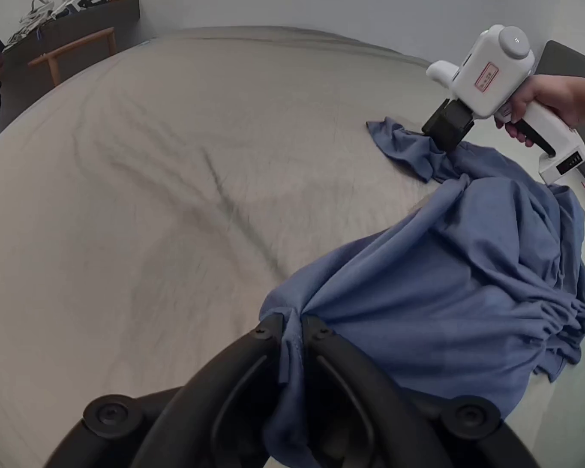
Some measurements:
Now determine: the point at <146, 338> or the point at <457, 251>, which is farther from the camera?
[A] the point at <457, 251>
[B] the point at <146, 338>
Answer: A
How far is the point at <246, 298> located from the point at <419, 100>?
[A] 31.9cm
[B] 57.6cm
Answer: B
I want to know how far the point at <212, 394> is from the point at <146, 338>.
[A] 11.9cm
[B] 25.5cm
Answer: A
